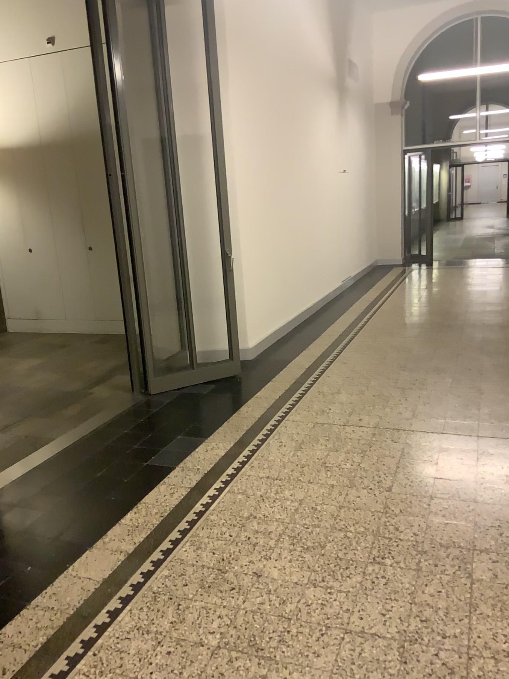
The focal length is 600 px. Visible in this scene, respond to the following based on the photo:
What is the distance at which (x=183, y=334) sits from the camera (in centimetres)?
482

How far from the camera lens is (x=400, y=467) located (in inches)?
128

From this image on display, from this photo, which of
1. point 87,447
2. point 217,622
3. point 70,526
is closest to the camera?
point 217,622

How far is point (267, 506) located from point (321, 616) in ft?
2.70

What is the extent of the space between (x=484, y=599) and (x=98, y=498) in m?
1.88

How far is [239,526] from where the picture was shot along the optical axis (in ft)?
9.13

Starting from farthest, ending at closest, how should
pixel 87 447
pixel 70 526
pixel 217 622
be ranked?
1. pixel 87 447
2. pixel 70 526
3. pixel 217 622

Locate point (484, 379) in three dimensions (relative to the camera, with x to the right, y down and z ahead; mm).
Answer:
(1741, 305, 4525)

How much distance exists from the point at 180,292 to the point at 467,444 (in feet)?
8.00

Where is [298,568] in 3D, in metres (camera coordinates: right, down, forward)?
(0.18, 0.93, 2.44)

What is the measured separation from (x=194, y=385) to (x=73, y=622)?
2860mm

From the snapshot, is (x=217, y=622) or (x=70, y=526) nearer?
(x=217, y=622)

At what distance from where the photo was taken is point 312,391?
455 cm

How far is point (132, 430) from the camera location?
3.99 metres

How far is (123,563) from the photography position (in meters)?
2.54

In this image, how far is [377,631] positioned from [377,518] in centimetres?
73

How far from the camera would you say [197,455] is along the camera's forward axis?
356cm

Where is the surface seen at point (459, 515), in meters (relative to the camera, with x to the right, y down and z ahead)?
(0.93, 0.80, 2.74)

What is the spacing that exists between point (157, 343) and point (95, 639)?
9.15ft

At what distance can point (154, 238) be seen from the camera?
15.2 feet

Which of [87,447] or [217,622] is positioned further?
[87,447]

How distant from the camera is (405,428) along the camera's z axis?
12.3ft
